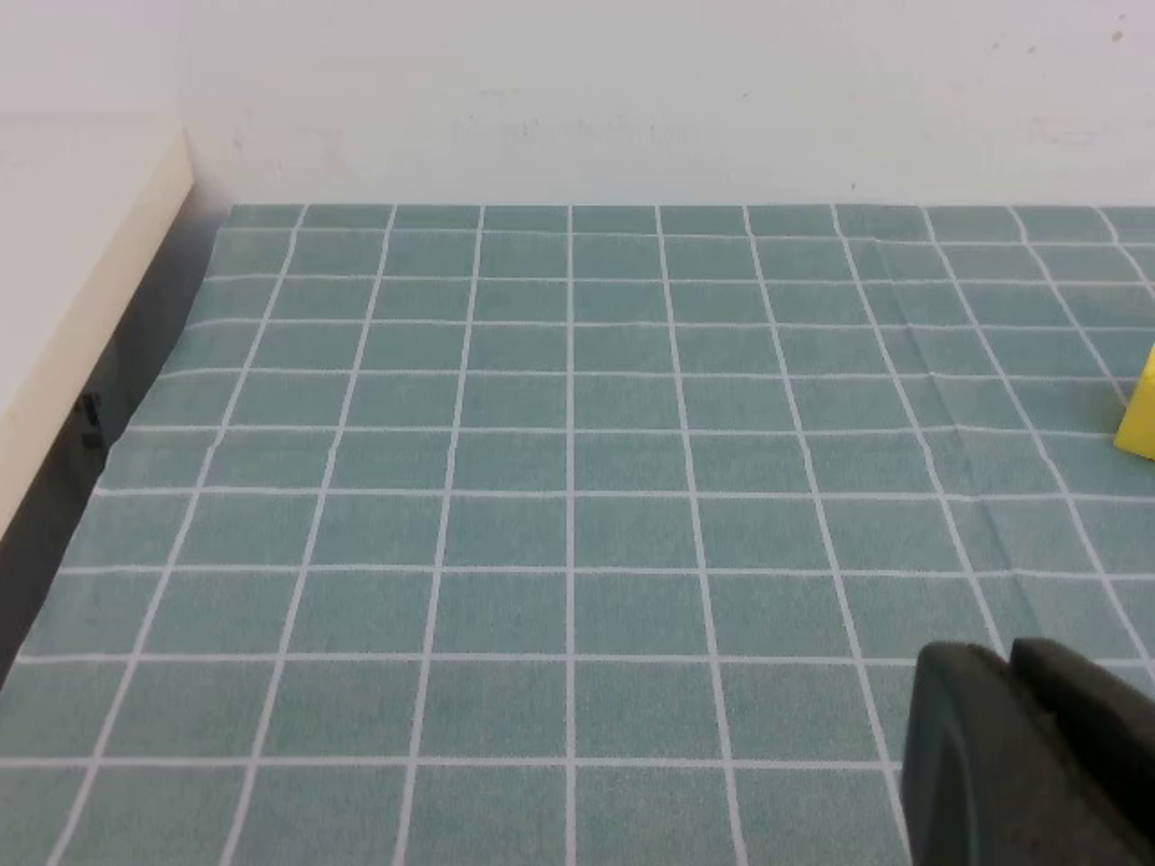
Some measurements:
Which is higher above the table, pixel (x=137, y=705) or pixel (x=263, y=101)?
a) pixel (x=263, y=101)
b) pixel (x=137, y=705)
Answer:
a
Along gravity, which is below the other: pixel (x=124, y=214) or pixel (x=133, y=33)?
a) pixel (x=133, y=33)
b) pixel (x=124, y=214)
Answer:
b
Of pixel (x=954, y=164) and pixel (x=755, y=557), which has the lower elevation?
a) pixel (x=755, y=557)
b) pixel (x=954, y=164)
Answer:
a
